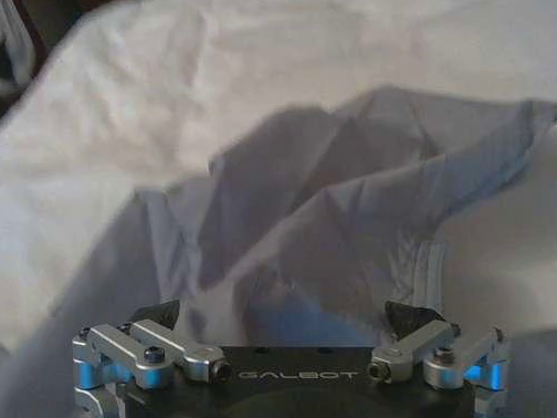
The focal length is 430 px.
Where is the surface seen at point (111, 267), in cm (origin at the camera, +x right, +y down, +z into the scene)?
(-10.8, 3.8, 27.6)

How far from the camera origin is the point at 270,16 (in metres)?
0.784

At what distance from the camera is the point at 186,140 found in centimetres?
54.2

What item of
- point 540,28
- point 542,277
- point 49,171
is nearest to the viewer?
point 542,277

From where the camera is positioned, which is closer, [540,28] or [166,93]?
[540,28]

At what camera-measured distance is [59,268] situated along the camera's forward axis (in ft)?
1.471

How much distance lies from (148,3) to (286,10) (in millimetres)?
656

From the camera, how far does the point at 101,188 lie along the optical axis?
51.2 centimetres

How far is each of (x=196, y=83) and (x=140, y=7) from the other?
778 millimetres

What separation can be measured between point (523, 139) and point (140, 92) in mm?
597

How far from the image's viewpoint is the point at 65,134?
2.352 feet

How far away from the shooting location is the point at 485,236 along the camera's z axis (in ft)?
0.973

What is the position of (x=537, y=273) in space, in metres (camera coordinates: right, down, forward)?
(0.156, 0.039, 0.265)

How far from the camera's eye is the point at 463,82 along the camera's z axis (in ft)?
1.386

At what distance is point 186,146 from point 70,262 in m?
0.191

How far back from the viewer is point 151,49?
2.948ft

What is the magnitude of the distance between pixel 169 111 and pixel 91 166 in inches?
5.53

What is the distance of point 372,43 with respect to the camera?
1.815 ft

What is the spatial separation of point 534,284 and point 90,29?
1339 millimetres

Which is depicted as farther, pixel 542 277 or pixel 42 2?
pixel 42 2

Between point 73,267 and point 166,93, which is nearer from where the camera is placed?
point 73,267

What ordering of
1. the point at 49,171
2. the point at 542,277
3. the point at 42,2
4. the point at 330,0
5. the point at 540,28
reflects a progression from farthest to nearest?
the point at 42,2 > the point at 330,0 > the point at 49,171 > the point at 540,28 > the point at 542,277

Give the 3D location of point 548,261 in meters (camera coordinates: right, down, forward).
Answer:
(0.164, 0.032, 0.268)
